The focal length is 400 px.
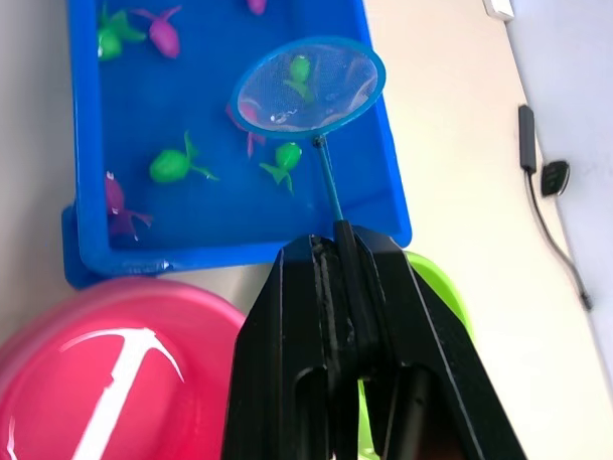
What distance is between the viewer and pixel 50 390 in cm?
16.9

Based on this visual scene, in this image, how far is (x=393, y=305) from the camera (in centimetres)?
6.3

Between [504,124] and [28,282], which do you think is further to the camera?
[504,124]

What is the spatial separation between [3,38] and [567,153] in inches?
25.13

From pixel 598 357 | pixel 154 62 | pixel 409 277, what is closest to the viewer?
pixel 409 277

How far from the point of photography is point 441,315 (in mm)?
63

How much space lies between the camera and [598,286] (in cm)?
50.9

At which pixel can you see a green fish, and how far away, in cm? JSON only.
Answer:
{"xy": [300, 68], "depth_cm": 19.4}

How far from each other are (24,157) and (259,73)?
0.122m

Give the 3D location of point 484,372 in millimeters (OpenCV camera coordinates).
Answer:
(26, 21, 57)

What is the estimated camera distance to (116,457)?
0.183 m

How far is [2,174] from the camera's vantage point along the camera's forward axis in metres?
0.183

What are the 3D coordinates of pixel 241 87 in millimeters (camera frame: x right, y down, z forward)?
(-33, -71, 195)

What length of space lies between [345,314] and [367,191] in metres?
0.209

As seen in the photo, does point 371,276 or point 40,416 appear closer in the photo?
point 371,276

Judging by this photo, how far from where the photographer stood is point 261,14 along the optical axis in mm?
298

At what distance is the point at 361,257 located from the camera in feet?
0.245

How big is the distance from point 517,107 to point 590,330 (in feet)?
0.986
